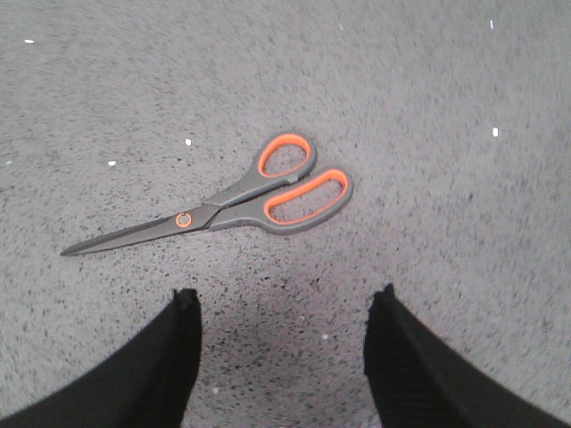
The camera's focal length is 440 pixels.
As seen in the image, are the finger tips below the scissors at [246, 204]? Yes.
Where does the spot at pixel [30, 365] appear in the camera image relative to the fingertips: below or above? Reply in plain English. The spot at pixel [30, 365] appears below the fingertips in the camera image.
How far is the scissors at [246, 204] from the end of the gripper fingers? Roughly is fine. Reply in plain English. It measures 7 inches.
